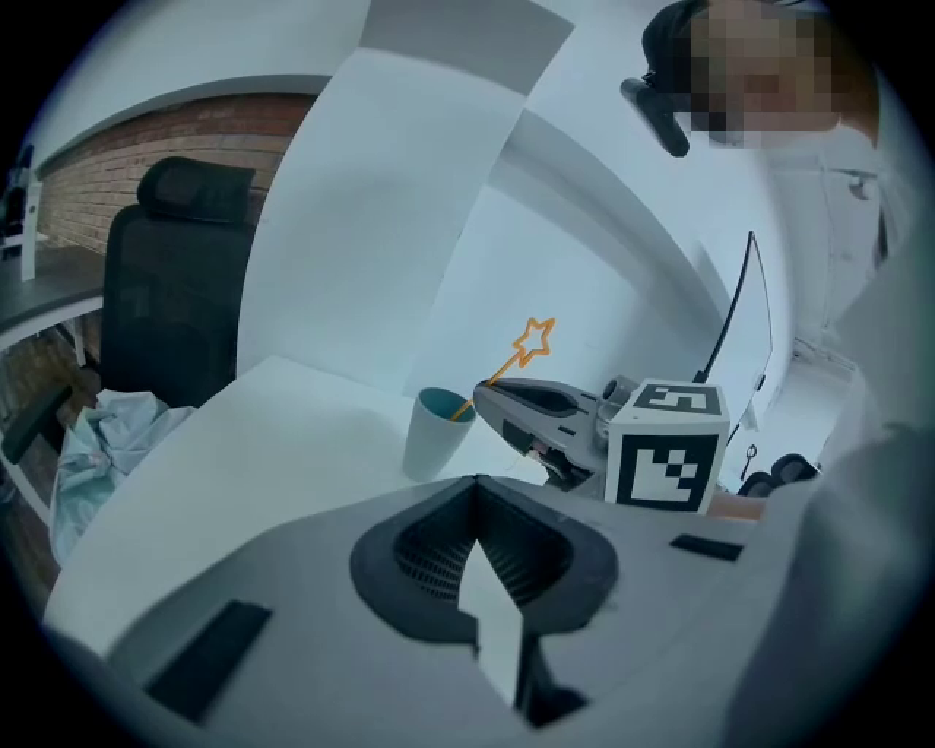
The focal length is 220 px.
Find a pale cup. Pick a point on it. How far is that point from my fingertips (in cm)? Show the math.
Where the fingertips would meet: pixel (485, 472), depth ≈ 11.0 cm
Pale cup: pixel (434, 434), depth ≈ 25.0 cm
Ahead = object depth - fingertip depth = 25.0 - 11.0 = 14.0 cm
Right of the fingertips ≈ -4.9 cm
Down from the fingertips ≈ 2.0 cm
Distance = √(ahead² + right² + down²) = √(14.0² + (-4.9)² + 2.0²) = 15.0 cm
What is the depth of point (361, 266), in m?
0.358
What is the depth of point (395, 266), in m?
0.370
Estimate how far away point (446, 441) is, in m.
0.257
